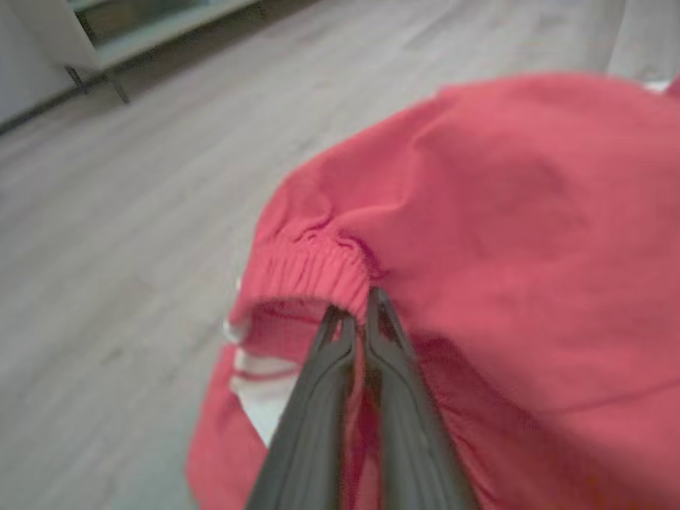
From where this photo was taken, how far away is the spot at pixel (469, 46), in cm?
131.1 cm
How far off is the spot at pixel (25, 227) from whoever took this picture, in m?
0.927 m
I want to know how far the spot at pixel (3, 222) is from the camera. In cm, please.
96.2 cm
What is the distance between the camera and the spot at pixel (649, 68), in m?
1.034 m
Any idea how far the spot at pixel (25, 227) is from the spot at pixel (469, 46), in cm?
155.6 cm
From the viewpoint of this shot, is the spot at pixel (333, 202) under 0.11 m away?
No
